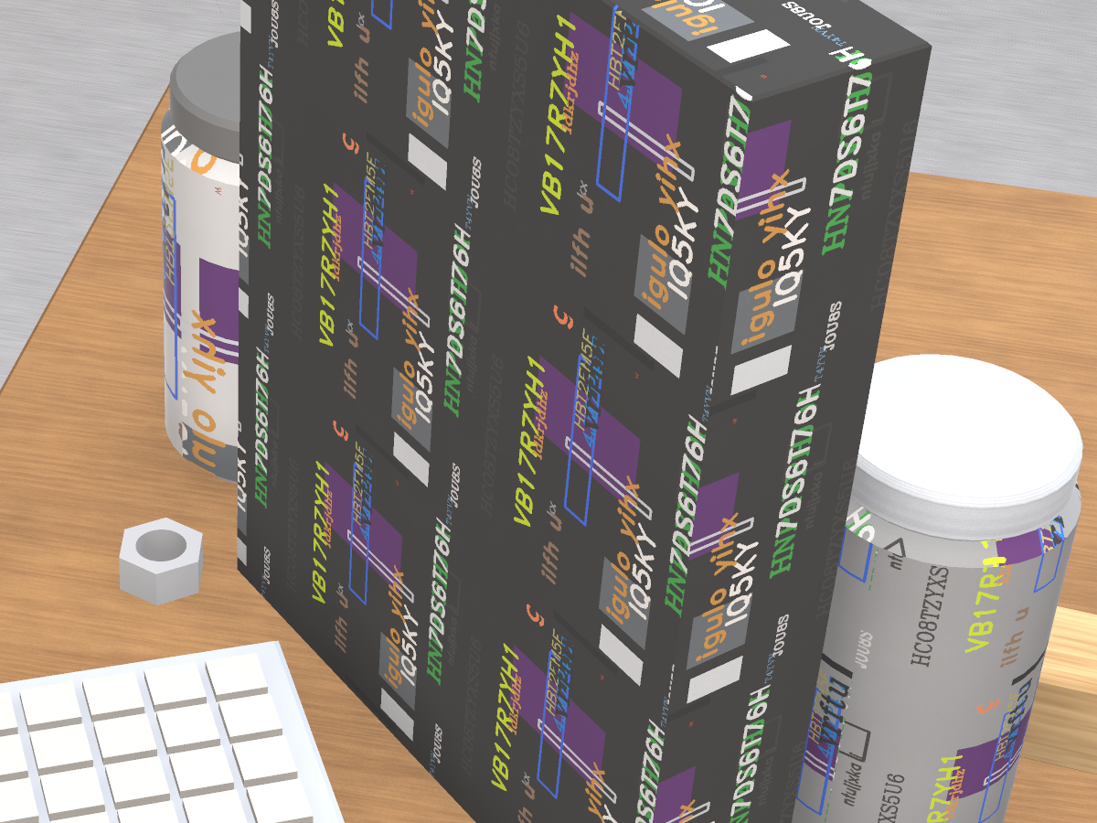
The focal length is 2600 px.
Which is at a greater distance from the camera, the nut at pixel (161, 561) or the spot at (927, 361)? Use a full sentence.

When the nut at pixel (161, 561) and the spot at (927, 361) are compared by camera distance, the farther is the nut at pixel (161, 561).

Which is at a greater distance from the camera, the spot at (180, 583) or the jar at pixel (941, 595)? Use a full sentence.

When the spot at (180, 583) and the jar at pixel (941, 595) are compared by camera distance, the farther is the spot at (180, 583).

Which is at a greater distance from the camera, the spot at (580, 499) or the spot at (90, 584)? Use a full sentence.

When the spot at (580, 499) and the spot at (90, 584) are compared by camera distance, the farther is the spot at (90, 584).

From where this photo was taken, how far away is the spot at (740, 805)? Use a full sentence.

The distance between the lens and the spot at (740, 805) is 28.2 inches.

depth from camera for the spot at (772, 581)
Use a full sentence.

Relative to the camera, the spot at (772, 581) sits at a depth of 26.3 inches.

